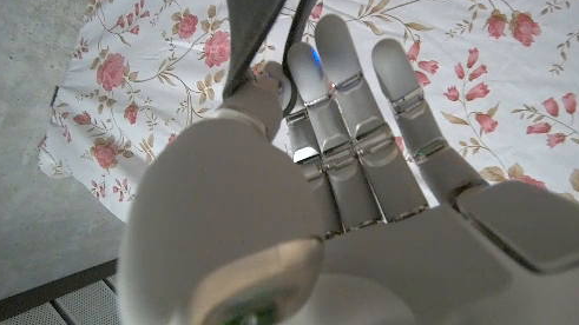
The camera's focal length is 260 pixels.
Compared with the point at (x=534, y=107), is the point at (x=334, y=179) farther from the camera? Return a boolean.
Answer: false
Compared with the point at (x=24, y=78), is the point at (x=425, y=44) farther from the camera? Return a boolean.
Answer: false
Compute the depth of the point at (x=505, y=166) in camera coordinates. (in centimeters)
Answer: approximately 30.0 centimeters
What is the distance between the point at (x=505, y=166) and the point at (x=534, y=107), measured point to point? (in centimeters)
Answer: approximately 7.3 centimeters
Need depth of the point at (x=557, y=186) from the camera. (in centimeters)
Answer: approximately 27.9 centimeters
